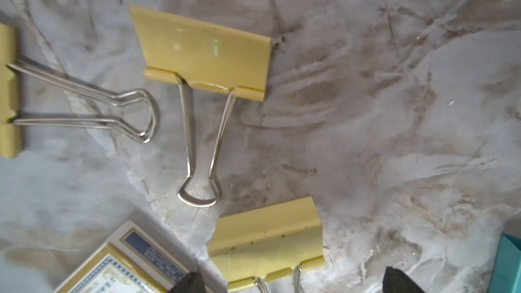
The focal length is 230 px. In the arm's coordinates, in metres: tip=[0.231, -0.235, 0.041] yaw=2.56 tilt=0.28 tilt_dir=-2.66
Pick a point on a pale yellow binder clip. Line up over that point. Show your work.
Pale yellow binder clip: at (203, 56)
Where the gripper would land: (289, 256)
Error right in the image ≈ -0.035 m
Error up in the image ≈ 0.087 m
Image right, in the arm's axes = (cos(yaw), sin(yaw)) = (cos(2.56), sin(2.56)) = (-0.836, 0.549)
Image up, in the arm's axes = (-sin(yaw), cos(yaw)) = (-0.549, -0.836)
Move = error right × image right + error up × image up = -0.035 × (-0.836, 0.549) + 0.087 × (-0.549, -0.836) = (-0.019, -0.092) m
Goal = tip + move = (0.231, -0.235) + (-0.019, -0.092) = (0.212, -0.327) m
Distance to move = √((-0.019)² + (-0.092)²) = 0.094 m
Lined up before the move (within 0.02 m)? 0.094 ≥ 0.02, so no
